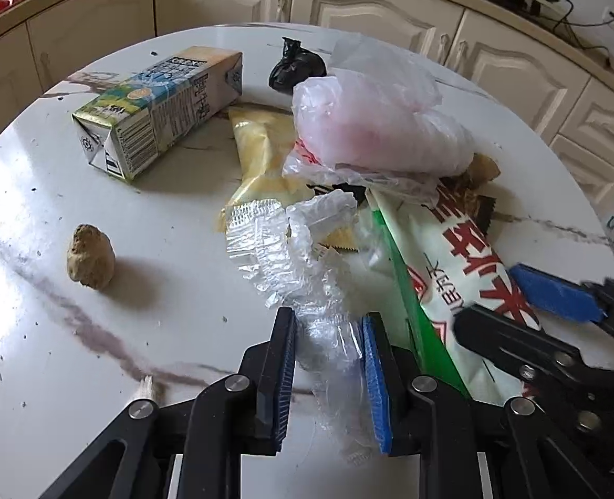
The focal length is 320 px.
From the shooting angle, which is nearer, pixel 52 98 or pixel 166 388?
pixel 166 388

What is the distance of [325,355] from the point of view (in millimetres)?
119

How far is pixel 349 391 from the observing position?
0.376ft

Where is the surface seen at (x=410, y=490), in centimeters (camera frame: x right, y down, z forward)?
(5.1, 12.6, 13.4)

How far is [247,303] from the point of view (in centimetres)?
18.7

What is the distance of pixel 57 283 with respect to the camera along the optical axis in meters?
0.18

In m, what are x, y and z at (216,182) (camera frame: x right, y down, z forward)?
(-0.067, -0.048, 0.235)

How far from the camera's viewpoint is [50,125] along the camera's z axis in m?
0.27

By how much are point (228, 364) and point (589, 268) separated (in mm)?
322

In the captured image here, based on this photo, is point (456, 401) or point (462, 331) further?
point (462, 331)

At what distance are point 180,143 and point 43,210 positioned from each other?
13.2 centimetres

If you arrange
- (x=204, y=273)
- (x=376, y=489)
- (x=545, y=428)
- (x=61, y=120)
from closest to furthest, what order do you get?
(x=545, y=428) < (x=376, y=489) < (x=204, y=273) < (x=61, y=120)

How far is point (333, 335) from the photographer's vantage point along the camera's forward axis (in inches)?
4.76

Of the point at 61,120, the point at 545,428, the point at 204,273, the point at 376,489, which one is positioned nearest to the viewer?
the point at 545,428

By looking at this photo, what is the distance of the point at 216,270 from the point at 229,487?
0.16m

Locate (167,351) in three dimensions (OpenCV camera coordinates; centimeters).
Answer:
(-7.5, 5.6, 16.4)

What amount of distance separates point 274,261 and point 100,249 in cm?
10.5

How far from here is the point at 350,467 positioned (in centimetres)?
14.1

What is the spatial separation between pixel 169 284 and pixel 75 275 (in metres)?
0.06

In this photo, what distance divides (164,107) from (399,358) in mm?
223

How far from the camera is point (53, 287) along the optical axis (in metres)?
0.17

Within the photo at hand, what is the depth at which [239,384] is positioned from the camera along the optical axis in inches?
3.14

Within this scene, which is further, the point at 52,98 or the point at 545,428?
the point at 52,98
